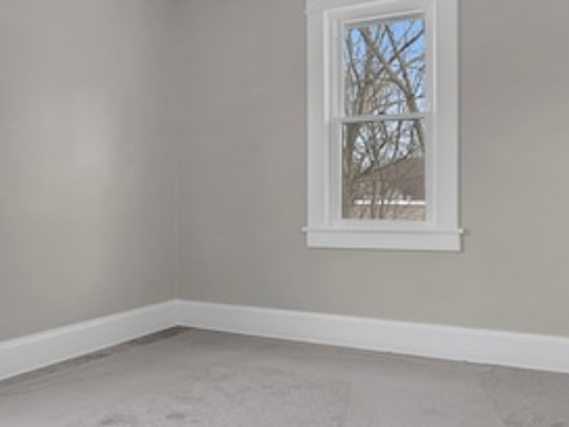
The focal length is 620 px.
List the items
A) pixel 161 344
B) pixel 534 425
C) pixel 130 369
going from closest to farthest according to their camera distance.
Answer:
pixel 534 425 < pixel 130 369 < pixel 161 344

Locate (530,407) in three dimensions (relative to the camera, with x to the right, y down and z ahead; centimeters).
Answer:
(115, 92, 307)

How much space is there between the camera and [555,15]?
12.2 feet

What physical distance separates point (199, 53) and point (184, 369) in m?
2.44

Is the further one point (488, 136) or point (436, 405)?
point (488, 136)

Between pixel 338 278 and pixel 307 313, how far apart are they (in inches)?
13.5

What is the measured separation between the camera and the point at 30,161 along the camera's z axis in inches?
137

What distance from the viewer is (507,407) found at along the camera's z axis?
305cm

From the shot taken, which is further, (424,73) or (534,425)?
(424,73)

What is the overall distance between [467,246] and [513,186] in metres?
0.44

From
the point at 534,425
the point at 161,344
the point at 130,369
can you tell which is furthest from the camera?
the point at 161,344

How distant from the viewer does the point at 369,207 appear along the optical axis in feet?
14.0

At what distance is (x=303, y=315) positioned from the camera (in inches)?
172

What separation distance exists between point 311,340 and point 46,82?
243 centimetres

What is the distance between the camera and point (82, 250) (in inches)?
152

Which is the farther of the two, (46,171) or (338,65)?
(338,65)

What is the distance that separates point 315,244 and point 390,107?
104 centimetres

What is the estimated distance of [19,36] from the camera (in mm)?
3386

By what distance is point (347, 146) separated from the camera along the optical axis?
433cm

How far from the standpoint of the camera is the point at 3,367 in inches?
127

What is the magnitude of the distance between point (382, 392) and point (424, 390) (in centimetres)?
23

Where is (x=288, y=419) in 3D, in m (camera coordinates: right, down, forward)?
(0.01, 0.93, 2.78)

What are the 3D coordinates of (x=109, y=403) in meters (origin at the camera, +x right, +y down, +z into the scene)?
(-0.86, 0.92, 2.91)
